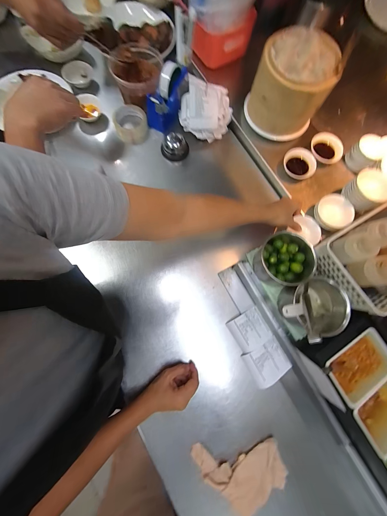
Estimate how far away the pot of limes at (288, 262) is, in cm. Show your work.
Edge pixels: (253, 259), (316, 259)
Real size: about 15.1 cm
Size in the image = 316 - 253 = 63 px
Focal length: about 190 px
Distance = focal length * real size / size in the image = 190 * 15.1 / 63 = 45.5 cm
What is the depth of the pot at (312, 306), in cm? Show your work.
Edge pixels: (296, 287), (341, 332)
Real size: about 13.5 cm
Size in the image = sqrt((341 - 296)^2 + (332 - 287)^2) = 64 px
Distance = focal length * real size / size in the image = 190 * 13.5 / 64 = 40.1 cm
